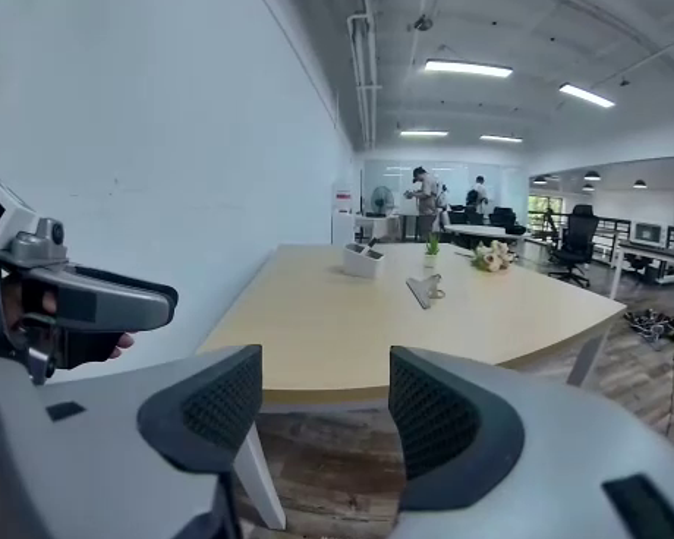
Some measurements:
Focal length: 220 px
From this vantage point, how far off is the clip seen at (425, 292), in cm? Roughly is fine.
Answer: 55 cm
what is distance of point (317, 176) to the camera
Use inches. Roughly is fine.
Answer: 83 in
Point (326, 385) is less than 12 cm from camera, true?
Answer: no
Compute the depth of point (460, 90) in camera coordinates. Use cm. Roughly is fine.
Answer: 350 cm
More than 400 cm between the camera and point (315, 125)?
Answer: no
